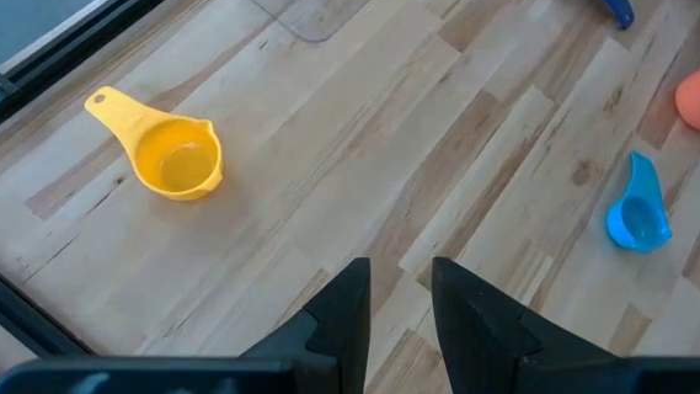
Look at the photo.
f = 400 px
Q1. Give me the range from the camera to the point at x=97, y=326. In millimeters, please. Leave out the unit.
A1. 339

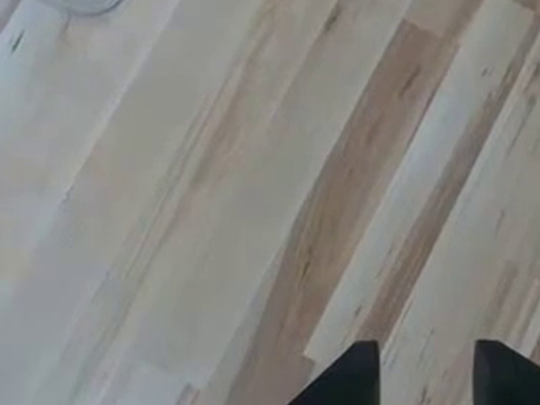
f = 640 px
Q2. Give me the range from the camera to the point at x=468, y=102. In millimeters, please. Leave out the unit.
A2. 419

